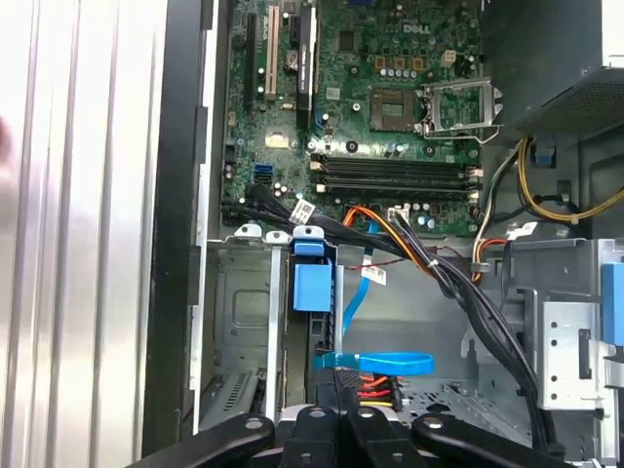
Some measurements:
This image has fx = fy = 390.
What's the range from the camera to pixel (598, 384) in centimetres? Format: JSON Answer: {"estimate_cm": 21.7}
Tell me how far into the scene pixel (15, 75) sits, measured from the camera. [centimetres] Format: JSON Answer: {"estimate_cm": 37.7}
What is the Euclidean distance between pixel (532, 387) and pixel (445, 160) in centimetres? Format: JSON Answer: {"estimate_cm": 21.3}
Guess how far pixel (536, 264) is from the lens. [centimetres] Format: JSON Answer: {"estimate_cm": 27.8}
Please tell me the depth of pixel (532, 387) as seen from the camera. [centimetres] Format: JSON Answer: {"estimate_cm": 24.3}
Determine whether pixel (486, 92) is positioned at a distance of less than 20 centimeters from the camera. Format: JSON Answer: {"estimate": false}
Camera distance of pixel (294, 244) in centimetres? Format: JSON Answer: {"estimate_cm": 21.9}
